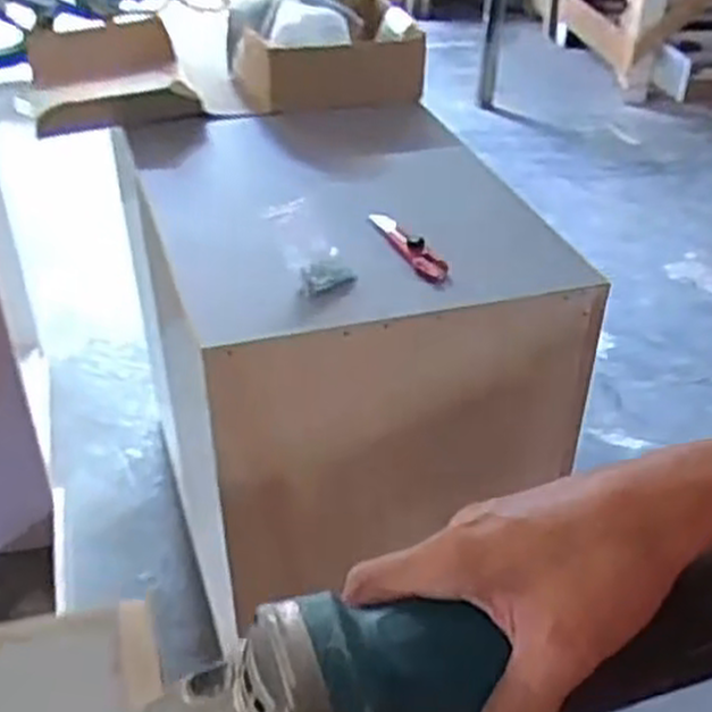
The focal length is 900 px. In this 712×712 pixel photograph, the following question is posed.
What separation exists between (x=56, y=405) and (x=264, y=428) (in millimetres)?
1308

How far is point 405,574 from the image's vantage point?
1.142ft

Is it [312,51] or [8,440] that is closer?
[312,51]

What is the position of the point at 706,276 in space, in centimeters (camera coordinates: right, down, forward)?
(104.1, -23.1, 266.4)

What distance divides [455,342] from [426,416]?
0.10 metres

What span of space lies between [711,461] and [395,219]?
85.2cm

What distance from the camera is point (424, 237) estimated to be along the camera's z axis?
3.595ft

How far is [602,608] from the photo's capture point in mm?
310

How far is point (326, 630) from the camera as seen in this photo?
1.056ft

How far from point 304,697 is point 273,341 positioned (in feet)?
2.19

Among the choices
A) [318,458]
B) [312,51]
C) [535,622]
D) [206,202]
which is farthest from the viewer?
[312,51]

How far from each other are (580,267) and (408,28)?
0.60 meters

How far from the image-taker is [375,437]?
1.06 m

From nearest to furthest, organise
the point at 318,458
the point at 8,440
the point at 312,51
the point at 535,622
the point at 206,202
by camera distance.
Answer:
the point at 535,622
the point at 318,458
the point at 206,202
the point at 312,51
the point at 8,440

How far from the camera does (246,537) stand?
3.565 feet

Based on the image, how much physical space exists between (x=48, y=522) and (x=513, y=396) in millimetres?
1114

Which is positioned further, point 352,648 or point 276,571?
point 276,571

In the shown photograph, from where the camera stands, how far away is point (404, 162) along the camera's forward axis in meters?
1.26

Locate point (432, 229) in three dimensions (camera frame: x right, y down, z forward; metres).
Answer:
(0.095, -0.149, 1.124)

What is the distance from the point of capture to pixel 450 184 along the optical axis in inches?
47.43

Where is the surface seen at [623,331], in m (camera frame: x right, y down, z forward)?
(0.725, -0.064, 2.424)

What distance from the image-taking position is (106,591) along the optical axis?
65.71 inches

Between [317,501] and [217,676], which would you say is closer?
[217,676]
